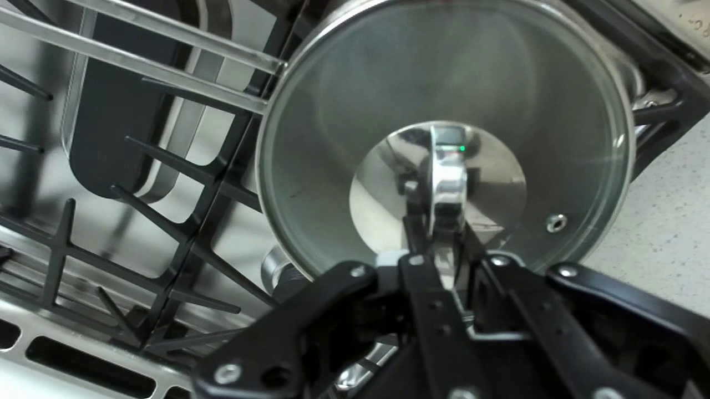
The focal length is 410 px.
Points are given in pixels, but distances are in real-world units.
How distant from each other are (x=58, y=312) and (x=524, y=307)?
50.8 cm

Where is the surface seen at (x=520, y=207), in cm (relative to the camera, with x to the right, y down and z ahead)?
(7.4, 0.3, 18.7)

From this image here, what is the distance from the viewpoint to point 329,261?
19.8cm

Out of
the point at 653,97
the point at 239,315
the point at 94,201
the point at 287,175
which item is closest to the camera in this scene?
the point at 287,175

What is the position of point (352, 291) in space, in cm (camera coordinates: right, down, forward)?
(-0.2, 2.5, 11.0)

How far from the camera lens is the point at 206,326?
1.623 feet

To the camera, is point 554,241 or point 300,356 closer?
point 300,356

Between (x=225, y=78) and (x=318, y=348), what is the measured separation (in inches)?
12.19

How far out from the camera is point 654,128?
11.57 inches

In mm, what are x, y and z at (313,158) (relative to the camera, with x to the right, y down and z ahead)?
(-20, -19, 183)

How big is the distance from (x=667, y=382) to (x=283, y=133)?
0.152 meters

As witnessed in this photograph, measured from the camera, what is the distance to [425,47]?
0.520 feet

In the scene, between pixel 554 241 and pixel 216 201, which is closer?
pixel 554 241

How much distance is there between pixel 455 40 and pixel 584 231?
0.108 meters

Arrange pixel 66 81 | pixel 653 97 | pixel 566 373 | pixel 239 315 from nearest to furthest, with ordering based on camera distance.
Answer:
pixel 566 373, pixel 653 97, pixel 66 81, pixel 239 315

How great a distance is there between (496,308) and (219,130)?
32.7 centimetres

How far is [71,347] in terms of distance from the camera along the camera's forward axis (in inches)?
17.50

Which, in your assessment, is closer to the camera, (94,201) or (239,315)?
(94,201)

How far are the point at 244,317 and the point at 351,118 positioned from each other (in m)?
0.379

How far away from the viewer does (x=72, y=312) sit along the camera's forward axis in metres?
0.443

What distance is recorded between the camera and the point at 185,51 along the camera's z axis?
1.098ft

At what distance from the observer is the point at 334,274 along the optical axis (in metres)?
0.119

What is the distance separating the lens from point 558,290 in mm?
116
